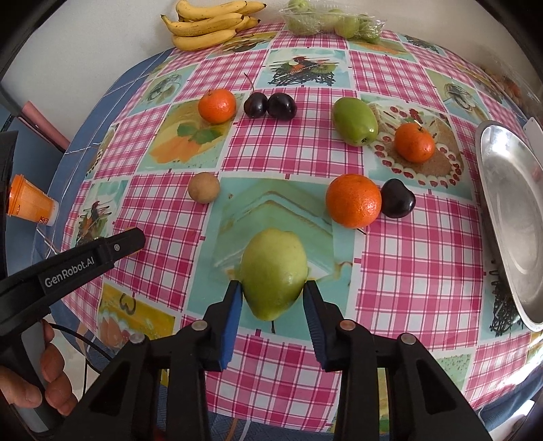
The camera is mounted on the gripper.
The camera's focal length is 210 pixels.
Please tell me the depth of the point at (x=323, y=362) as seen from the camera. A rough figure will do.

approx. 7 cm

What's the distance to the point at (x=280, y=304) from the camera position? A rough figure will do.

approx. 11 cm

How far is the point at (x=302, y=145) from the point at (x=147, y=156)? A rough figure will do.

approx. 18 cm

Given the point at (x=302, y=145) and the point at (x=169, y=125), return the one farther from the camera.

the point at (x=169, y=125)

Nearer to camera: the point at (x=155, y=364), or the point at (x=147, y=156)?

the point at (x=155, y=364)

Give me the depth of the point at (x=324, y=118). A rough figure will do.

approx. 17 cm

